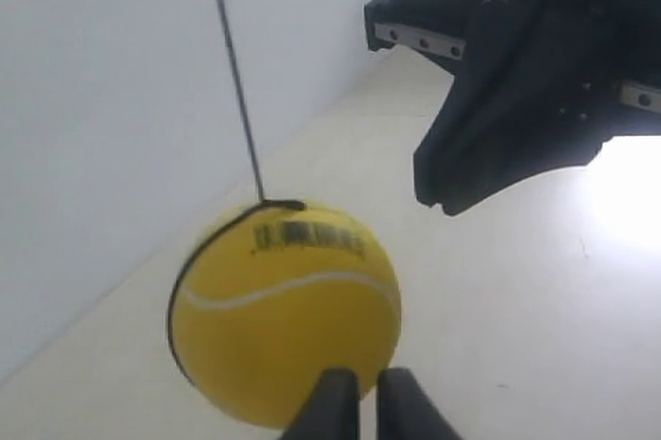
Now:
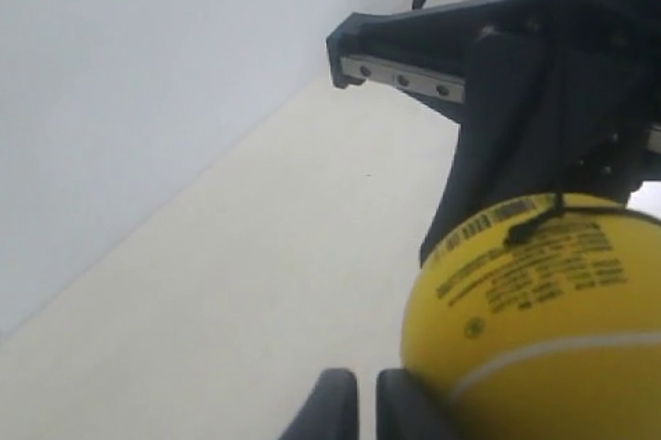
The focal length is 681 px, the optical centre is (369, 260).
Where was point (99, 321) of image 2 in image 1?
[89, 367]
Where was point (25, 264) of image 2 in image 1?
[20, 313]
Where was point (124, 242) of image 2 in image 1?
[116, 288]
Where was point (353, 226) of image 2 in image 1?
hidden
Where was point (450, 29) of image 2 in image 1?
moved
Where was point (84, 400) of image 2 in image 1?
out of view
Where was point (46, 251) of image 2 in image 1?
[40, 300]
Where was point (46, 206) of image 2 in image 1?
[41, 257]
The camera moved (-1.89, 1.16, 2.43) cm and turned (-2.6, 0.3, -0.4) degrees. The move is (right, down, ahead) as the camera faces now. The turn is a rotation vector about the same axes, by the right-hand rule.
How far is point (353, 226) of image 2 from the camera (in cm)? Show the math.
Match in image 1: hidden, so can't triangulate
Depth by eye ≈ 55.4 cm
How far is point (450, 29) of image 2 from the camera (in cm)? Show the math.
Match in image 1: it moved, so can't triangulate
Depth by eye ≈ 21.1 cm
